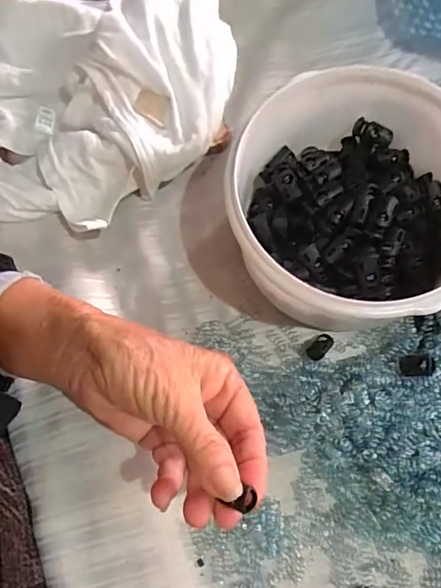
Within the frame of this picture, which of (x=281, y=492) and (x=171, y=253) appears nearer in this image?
(x=281, y=492)

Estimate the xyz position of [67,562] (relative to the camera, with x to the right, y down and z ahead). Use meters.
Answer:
(-0.096, 0.170, 0.270)

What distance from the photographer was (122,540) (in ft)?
0.898

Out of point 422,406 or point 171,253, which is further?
point 171,253

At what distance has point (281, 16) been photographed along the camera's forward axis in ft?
1.439

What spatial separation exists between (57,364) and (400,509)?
0.731 feet

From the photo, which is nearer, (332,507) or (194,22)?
(332,507)

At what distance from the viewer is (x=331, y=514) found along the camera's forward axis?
0.928 feet

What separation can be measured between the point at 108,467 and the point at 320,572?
5.97 inches

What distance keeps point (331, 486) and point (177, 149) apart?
0.826 ft

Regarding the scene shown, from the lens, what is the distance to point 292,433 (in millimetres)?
298

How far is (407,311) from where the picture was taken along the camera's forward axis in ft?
0.864

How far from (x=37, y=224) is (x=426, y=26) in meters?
0.357

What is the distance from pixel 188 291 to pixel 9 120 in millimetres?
184

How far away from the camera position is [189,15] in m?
0.368

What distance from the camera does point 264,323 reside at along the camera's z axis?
0.337 m

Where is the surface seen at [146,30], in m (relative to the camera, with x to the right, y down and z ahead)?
(-0.049, -0.171, 0.358)

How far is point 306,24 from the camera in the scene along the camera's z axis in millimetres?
429

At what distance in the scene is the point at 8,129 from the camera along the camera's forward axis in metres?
0.375

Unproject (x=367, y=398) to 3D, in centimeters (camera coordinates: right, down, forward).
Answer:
(9.4, 7.0, 29.3)

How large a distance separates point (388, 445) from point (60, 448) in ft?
0.695
